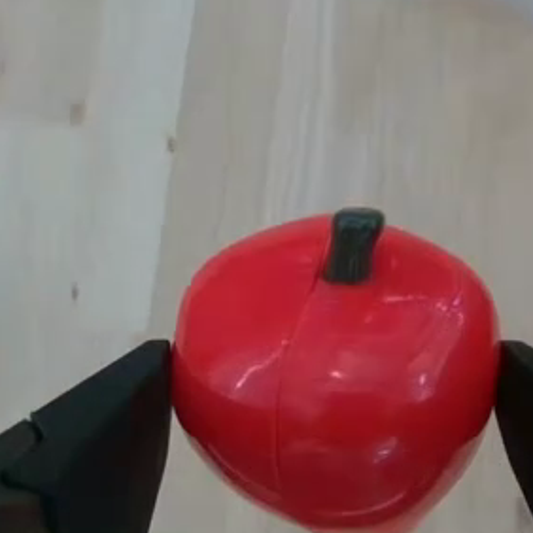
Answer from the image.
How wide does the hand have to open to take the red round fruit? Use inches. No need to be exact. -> ~2 in
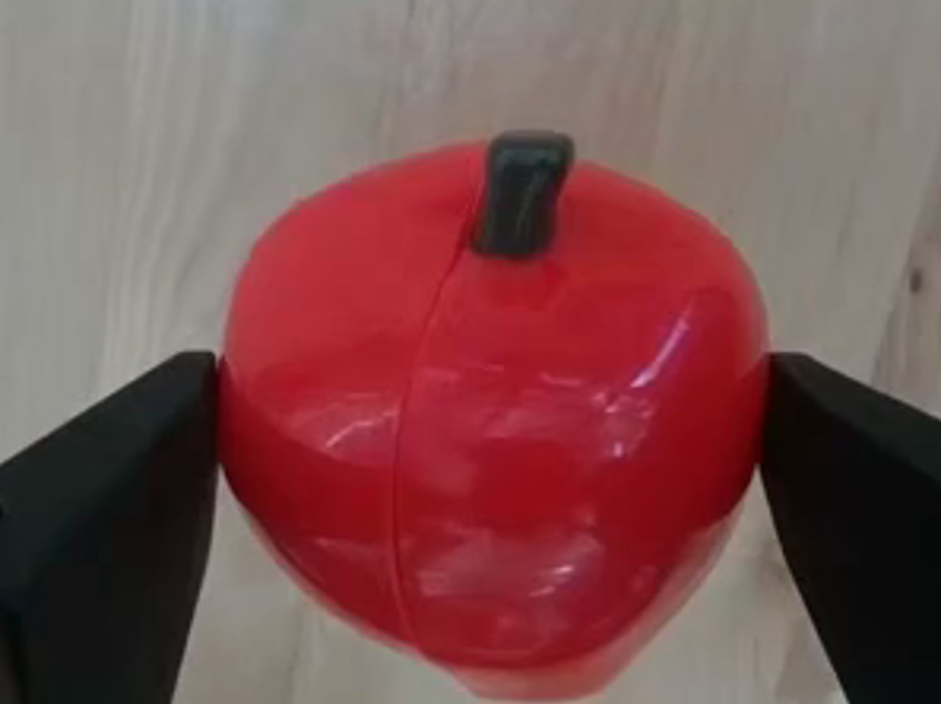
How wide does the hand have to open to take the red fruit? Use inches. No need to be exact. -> ~2 in
